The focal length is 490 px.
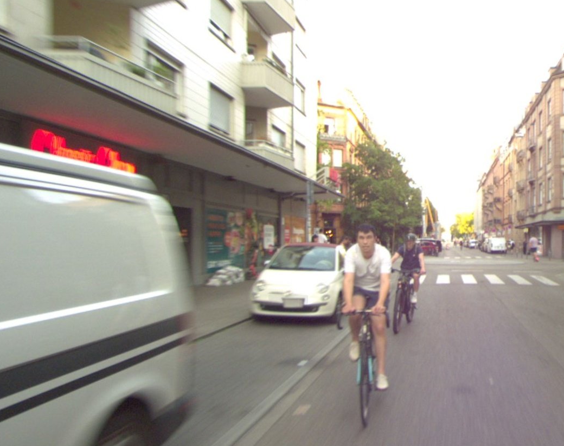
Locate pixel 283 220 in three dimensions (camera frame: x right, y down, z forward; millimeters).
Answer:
(353, -100, 22147)

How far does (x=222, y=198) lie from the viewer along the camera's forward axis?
17.0 meters

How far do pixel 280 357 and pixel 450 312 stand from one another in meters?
5.02

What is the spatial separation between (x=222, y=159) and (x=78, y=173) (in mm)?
3314

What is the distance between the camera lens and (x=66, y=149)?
35.8ft

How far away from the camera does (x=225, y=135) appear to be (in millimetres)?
16652

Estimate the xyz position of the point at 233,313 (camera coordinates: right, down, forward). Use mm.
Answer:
(-842, 1928, 11384)

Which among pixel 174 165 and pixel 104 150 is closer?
pixel 104 150

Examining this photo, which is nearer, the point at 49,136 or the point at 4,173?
the point at 4,173

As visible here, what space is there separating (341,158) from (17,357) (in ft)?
170

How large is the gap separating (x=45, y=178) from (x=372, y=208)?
140 ft

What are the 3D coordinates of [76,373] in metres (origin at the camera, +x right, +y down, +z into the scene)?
(-0.90, 0.73, 2.80)

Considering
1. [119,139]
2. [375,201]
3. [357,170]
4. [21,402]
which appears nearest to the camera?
[21,402]

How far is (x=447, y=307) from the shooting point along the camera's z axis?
11.5 meters

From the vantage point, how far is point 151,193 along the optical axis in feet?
44.4

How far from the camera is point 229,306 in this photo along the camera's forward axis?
12.4 m

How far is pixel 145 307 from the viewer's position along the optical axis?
11.2 feet

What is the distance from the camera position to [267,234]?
20.6m

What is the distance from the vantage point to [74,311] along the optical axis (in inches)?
114

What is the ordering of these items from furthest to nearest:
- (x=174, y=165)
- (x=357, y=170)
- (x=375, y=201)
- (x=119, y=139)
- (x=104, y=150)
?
(x=357, y=170)
(x=375, y=201)
(x=174, y=165)
(x=104, y=150)
(x=119, y=139)

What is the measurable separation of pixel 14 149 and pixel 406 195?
3768 centimetres

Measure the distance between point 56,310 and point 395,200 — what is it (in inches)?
1796

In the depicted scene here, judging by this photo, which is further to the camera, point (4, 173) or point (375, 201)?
point (375, 201)
